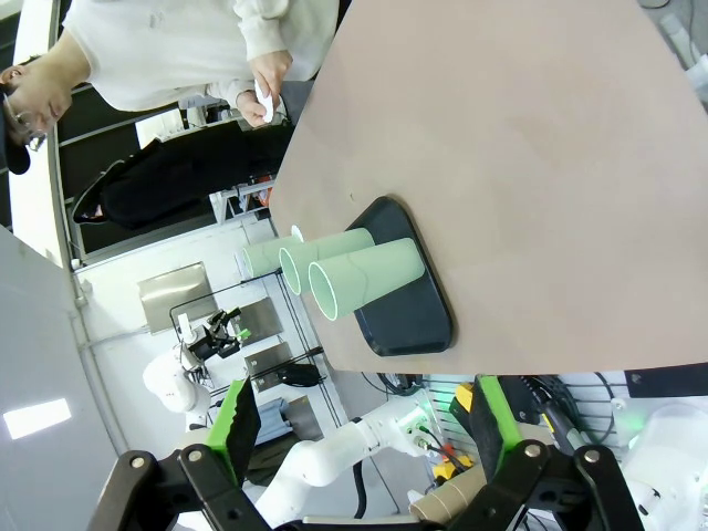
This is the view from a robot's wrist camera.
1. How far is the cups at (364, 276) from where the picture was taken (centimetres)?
I'd say 54.5 cm.
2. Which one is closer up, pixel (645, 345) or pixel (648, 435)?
Pixel (645, 345) sits closer.
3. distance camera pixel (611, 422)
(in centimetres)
Roughly 51.6 cm.
